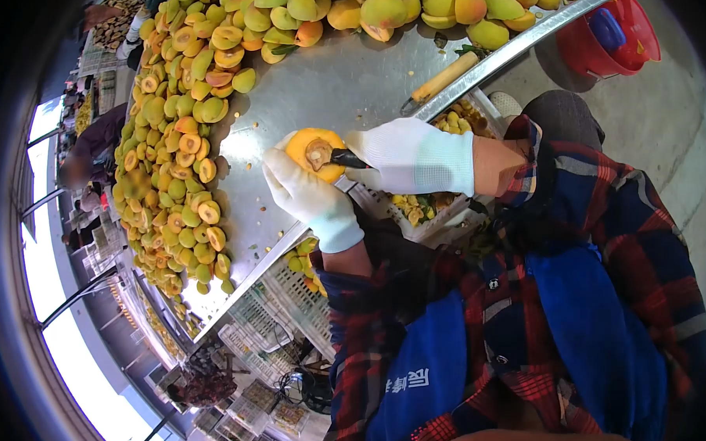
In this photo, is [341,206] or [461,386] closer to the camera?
[461,386]

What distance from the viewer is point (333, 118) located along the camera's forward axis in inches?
14.89

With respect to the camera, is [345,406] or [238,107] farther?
[238,107]

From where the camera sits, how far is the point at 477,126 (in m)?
0.46

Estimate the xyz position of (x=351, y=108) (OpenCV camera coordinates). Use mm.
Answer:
(-4, -181, 359)

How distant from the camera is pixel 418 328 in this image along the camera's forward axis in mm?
252

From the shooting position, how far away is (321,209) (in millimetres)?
250

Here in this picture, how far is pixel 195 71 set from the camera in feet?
1.11

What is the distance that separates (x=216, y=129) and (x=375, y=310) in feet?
1.80

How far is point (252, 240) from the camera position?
0.57m

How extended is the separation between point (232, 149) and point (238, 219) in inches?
7.04

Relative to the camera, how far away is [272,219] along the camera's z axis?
1.684 feet

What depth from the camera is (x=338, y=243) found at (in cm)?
26.6

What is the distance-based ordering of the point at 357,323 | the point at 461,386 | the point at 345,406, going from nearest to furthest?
1. the point at 461,386
2. the point at 345,406
3. the point at 357,323

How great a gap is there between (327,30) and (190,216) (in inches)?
22.54

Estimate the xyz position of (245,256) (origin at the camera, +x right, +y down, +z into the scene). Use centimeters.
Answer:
(-29.8, 9.7, 61.1)

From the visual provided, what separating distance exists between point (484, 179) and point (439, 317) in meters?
0.15

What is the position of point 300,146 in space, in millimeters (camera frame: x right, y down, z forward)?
(-59, -81, 251)

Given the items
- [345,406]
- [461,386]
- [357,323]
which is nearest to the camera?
[461,386]

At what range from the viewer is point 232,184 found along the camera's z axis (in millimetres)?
536

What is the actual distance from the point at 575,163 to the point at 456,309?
0.19 meters

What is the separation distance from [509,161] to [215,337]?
255.2cm
